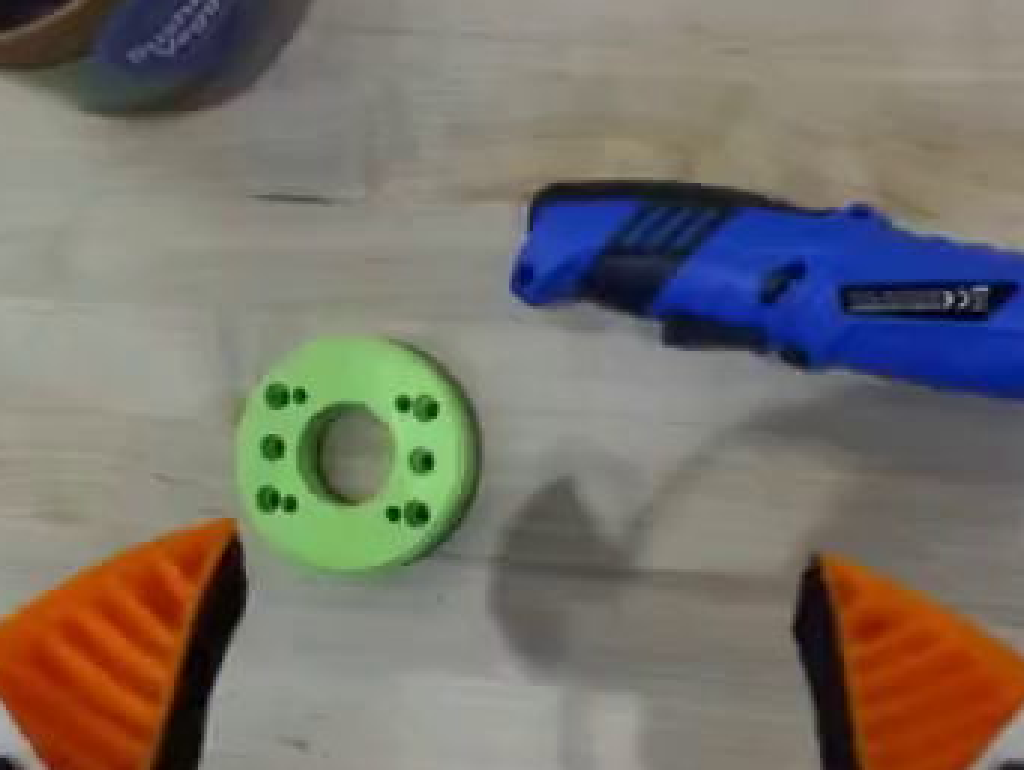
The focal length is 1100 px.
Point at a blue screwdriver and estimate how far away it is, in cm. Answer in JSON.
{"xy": [815, 286], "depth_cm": 34.5}
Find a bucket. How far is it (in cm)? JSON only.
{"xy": [118, 37], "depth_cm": 36.3}
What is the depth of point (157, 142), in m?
0.442
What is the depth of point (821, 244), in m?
0.347
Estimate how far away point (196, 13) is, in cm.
38.5
